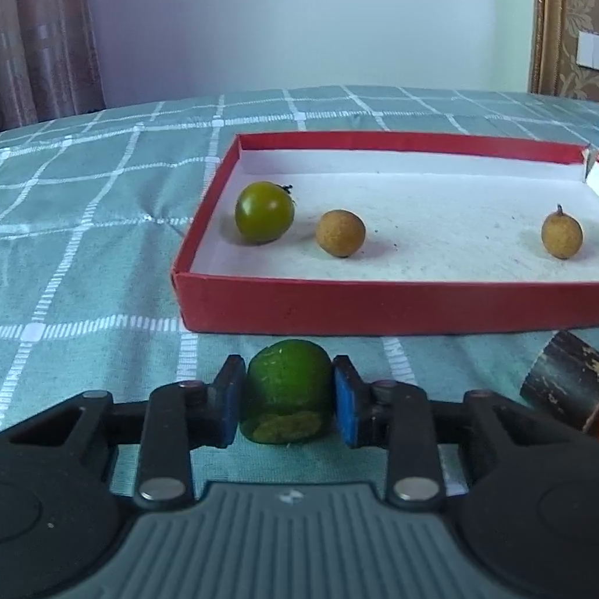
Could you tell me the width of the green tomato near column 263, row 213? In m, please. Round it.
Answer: 0.03m
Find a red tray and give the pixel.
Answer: column 419, row 301
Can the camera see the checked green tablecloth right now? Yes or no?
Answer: Yes
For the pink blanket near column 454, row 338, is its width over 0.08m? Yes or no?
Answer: Not in frame
